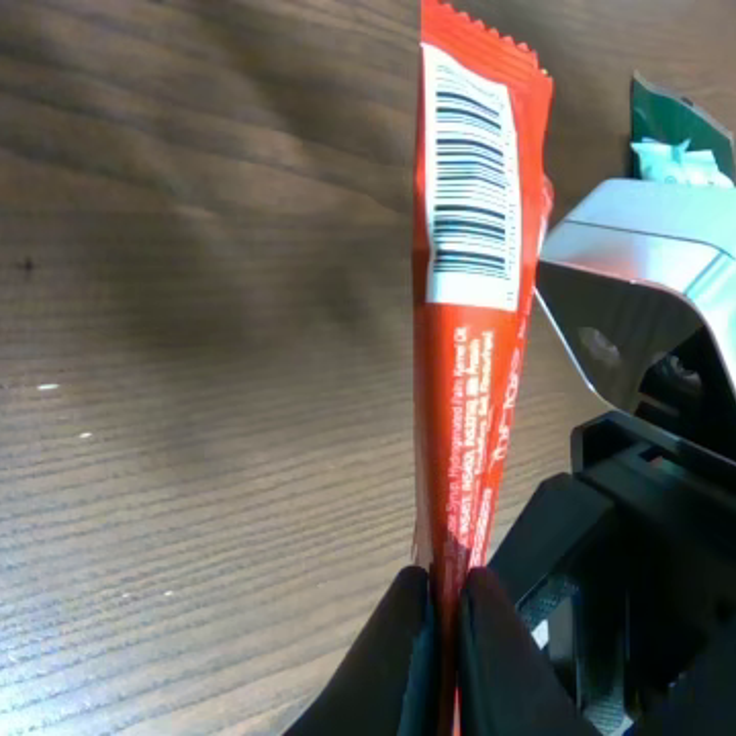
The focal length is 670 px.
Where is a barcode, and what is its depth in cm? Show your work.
Location: (471, 164)
Opposite edges: (470, 71), (474, 304)
Apparent size = sqrt((474 - 470)^2 + (304 - 71)^2) = 233 px
Actual size ≈ 2.9 cm
Depth = focal length * actual size / apparent size = 670 * 2.9 / 233 = 8.3 cm
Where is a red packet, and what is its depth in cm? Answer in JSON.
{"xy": [485, 84], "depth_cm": 8.4}
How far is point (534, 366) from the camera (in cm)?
35.3
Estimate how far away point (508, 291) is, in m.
0.083
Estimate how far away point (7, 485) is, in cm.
18.7
